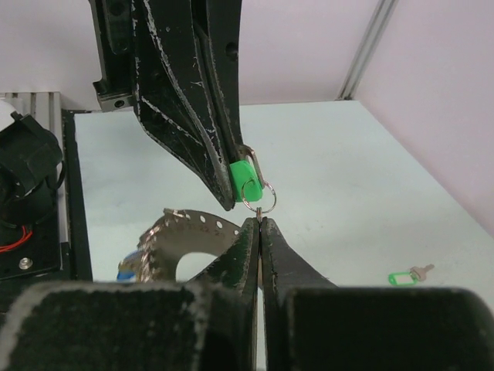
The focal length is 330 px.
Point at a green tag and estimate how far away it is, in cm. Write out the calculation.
Location: (241, 170)
Endpoints: (242, 160), (250, 201)
Span in the image = √((250 − 242)² + (201 − 160)²) = 42 px
Actual span ≈ 2.3 cm
Distance = focal length × actual span ÷ span in the image = 330 × 2.3 ÷ 42 = 18.1 cm
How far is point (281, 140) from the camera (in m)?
0.719
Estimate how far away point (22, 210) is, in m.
0.414
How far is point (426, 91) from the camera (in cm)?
74.0
